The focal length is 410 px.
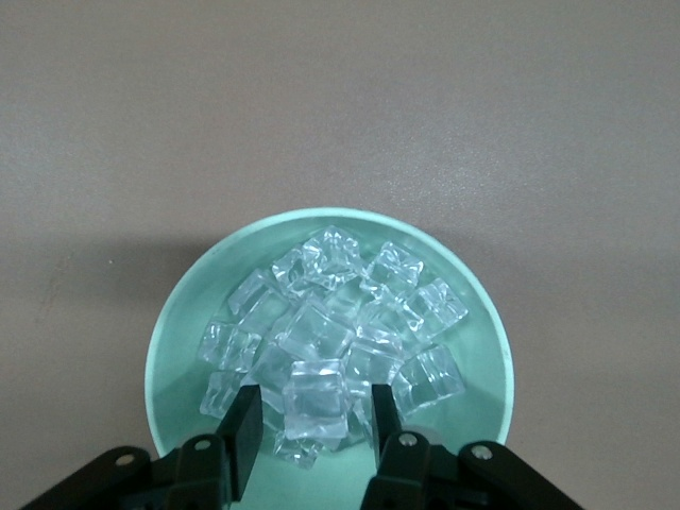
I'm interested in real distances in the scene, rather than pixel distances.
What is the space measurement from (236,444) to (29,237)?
158 mm

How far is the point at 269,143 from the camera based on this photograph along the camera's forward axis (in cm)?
19.5

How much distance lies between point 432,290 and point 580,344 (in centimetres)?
9.3

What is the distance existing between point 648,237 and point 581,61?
9.0cm

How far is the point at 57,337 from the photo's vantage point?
20.3 centimetres

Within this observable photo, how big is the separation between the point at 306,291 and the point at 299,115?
0.084 m

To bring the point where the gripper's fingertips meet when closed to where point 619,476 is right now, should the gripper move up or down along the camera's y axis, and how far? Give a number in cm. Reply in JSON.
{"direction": "down", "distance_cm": 5.0}

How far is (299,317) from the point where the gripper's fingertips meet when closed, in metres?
0.036

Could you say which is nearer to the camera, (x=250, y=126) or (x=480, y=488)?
(x=480, y=488)

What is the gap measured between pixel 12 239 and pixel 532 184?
0.832ft

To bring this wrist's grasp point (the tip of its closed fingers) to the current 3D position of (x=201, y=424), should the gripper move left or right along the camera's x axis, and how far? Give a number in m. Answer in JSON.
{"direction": "left", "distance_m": 0.048}

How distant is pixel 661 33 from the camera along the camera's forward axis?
189mm

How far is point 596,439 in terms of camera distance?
0.203m

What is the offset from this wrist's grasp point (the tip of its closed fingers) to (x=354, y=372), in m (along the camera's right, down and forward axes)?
(0.016, -0.011, 0.008)

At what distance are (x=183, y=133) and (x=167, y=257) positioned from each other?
0.060 m

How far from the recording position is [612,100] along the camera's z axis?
7.53 inches

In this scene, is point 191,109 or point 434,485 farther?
point 191,109

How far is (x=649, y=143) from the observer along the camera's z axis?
0.632ft

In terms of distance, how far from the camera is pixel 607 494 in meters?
0.204

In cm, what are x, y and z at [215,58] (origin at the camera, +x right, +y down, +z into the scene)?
(-6.0, -9.3, 19.2)

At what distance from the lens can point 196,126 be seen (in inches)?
7.66

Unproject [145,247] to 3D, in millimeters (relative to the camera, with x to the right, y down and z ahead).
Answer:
(-96, -5, 199)

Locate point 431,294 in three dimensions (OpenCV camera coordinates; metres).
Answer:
(0.036, 0.015, 0.164)

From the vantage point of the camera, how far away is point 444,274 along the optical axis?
15.7cm

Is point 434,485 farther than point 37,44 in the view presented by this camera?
No
